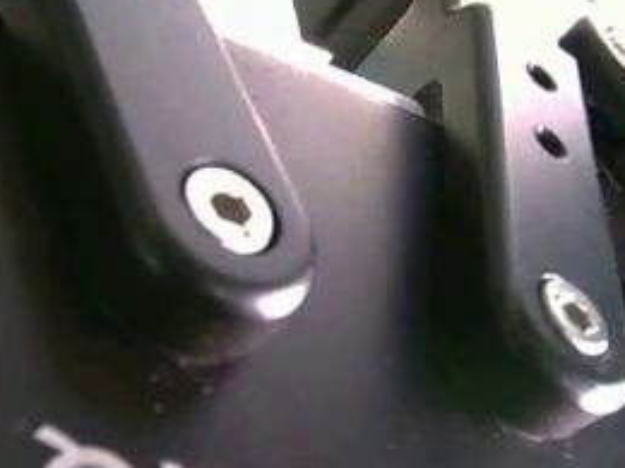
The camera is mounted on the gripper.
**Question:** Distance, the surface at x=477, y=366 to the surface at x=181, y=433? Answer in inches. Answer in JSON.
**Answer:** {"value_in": 1.2}

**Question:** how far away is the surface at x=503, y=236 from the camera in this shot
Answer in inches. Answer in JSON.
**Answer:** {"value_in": 3.8}

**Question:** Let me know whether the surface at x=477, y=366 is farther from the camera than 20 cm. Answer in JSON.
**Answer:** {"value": false}

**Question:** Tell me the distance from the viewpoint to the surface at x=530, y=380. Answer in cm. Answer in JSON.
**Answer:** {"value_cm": 8.8}

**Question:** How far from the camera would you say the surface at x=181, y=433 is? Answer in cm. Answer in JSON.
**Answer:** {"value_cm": 7.1}

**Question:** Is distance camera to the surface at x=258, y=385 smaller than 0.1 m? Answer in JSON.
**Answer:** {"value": true}

